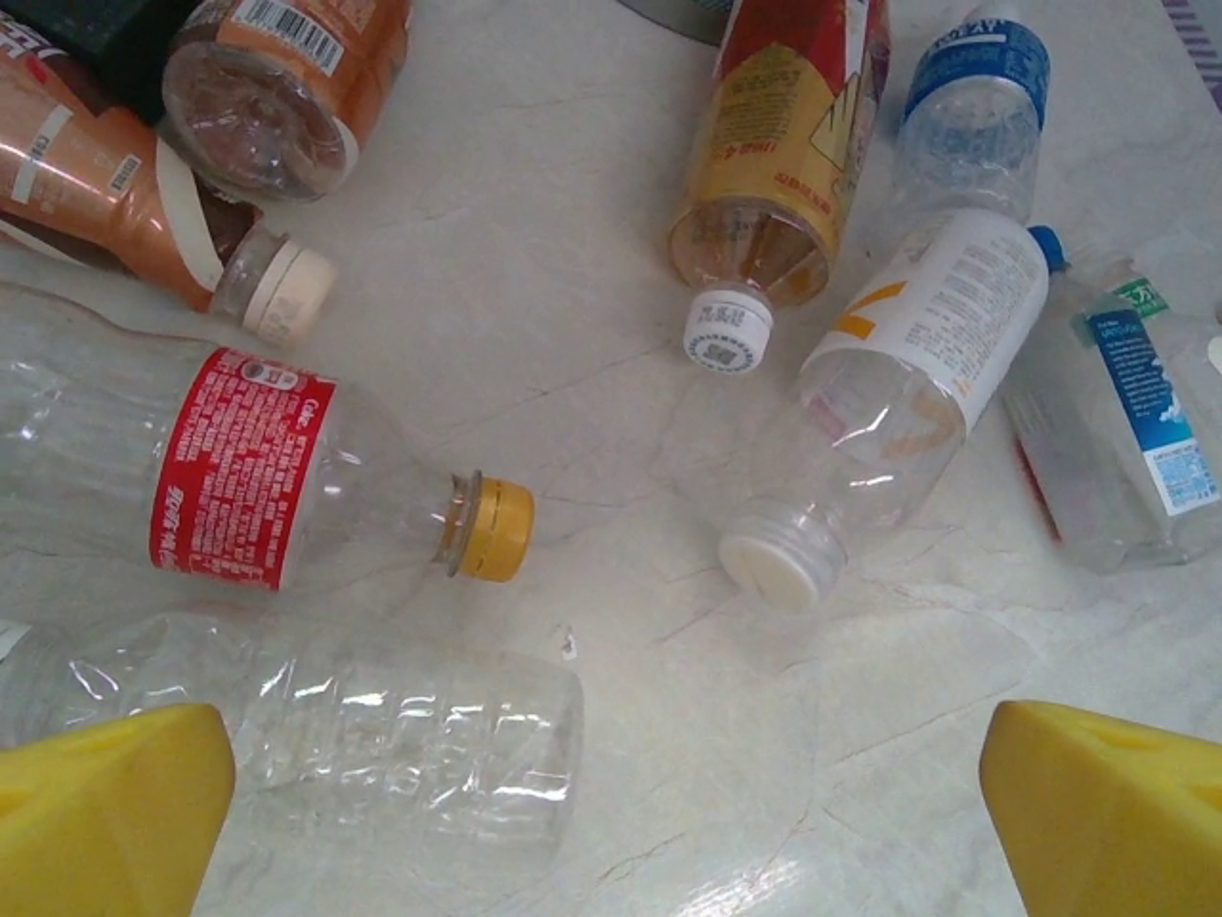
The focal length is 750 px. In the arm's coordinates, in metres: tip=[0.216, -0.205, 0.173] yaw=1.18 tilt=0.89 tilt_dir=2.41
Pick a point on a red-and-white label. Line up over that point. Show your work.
Red-and-white label: at (252, 415)
Where the gripper would land: (447, 749)
Offset right in the picture ≈ -0.054 m
Offset up in the picture ≈ 0.076 m
Picture right, in the arm's axes = (cos(yaw), sin(yaw)) = (cos(1.18), sin(1.18)) = (0.381, 0.925)
Picture up, in the arm's axes = (-sin(yaw), cos(yaw)) = (-0.925, 0.381)
Move = offset right × picture right + offset up × picture up = -0.054 × (0.381, 0.925) + 0.076 × (-0.925, 0.381) = (-0.091, -0.021) m
New position = tip + move = (0.216, -0.205) + (-0.091, -0.021) = (0.125, -0.226) m
Length of the move = √((-0.091)² + (-0.021)²) = 0.093 m
Lined up before moving (within 0.02 m)? 0.093 ≥ 0.02, so no
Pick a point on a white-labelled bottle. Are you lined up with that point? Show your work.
White-labelled bottle: at (898, 383)
Where the gripper would land: (447, 749)
Offset right in the picture ≈ 0.148 m
Offset up in the picture ≈ 0.118 m
Picture right, in the arm's axes = (cos(yaw), sin(yaw)) = (cos(1.18), sin(1.18)) = (0.381, 0.925)
Picture up, in the arm's axes = (-sin(yaw), cos(yaw)) = (-0.925, 0.381)
Move = offset right × picture right + offset up × picture up = 0.148 × (0.381, 0.925) + 0.118 × (-0.925, 0.381) = (-0.053, 0.182) m
New position = tip + move = (0.216, -0.205) + (-0.053, 0.182) = (0.163, -0.023) m
Length of the move = √((-0.053)² + 0.182²) = 0.190 m
Lined up (within 0.02 m)? 0.190 ≥ 0.02, so no
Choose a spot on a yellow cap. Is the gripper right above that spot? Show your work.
Yellow cap: at (499, 543)
Where the gripper would land: (447, 749)
Offset right in the picture ≈ 0.013 m
Offset up in the picture ≈ 0.055 m
Picture right, in the arm's axes = (cos(yaw), sin(yaw)) = (cos(1.18), sin(1.18)) = (0.381, 0.925)
Picture up, in the arm's axes = (-sin(yaw), cos(yaw)) = (-0.925, 0.381)
Move = offset right × picture right + offset up × picture up = 0.013 × (0.381, 0.925) + 0.055 × (-0.925, 0.381) = (-0.046, 0.033) m
New position = tip + move = (0.216, -0.205) + (-0.046, 0.033) = (0.170, -0.172) m
Length of the move = √((-0.046)² + 0.033²) = 0.057 m
Lined up (within 0.02 m)? 0.057 ≥ 0.02, so no
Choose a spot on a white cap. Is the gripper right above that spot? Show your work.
White cap: at (728, 333)
Where the gripper would land: (447, 749)
Offset right in the picture ≈ 0.090 m
Offset up in the picture ≈ 0.136 m
Picture right, in the arm's axes = (cos(yaw), sin(yaw)) = (cos(1.18), sin(1.18)) = (0.381, 0.925)
Picture up, in the arm's axes = (-sin(yaw), cos(yaw)) = (-0.925, 0.381)
Move = offset right × picture right + offset up × picture up = 0.090 × (0.381, 0.925) + 0.136 × (-0.925, 0.381) = (-0.092, 0.135) m
New position = tip + move = (0.216, -0.205) + (-0.092, 0.135) = (0.124, -0.070) m
Length of the move = √((-0.092)² + 0.135²) = 0.163 m
Lined up (within 0.02 m)? 0.163 ≥ 0.02, so no
